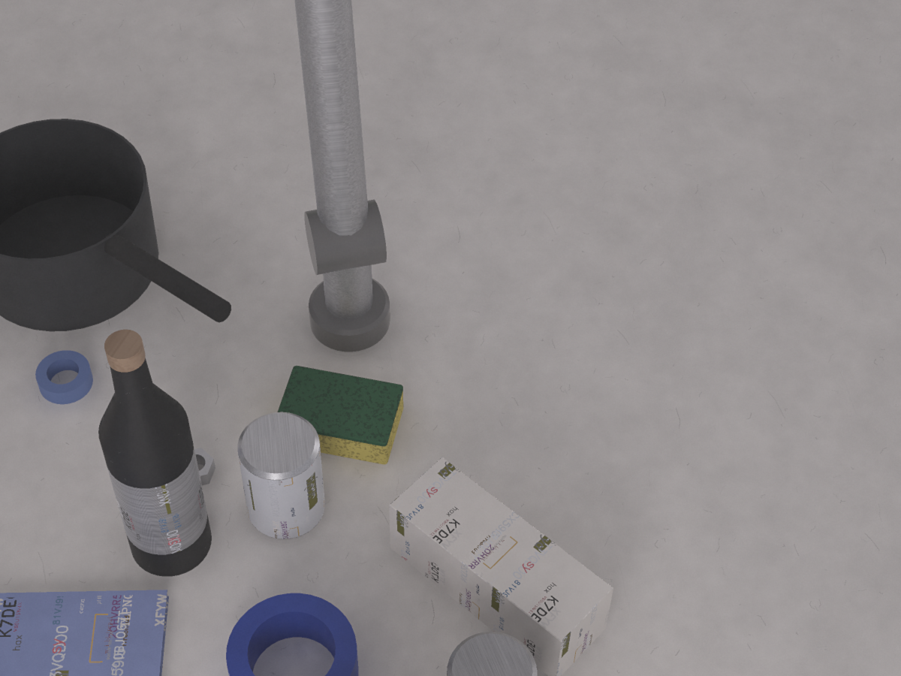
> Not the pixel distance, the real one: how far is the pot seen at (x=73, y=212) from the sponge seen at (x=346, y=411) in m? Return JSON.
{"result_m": 0.43}
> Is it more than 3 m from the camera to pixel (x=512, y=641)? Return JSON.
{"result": false}
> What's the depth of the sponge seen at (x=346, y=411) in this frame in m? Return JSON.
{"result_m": 1.52}
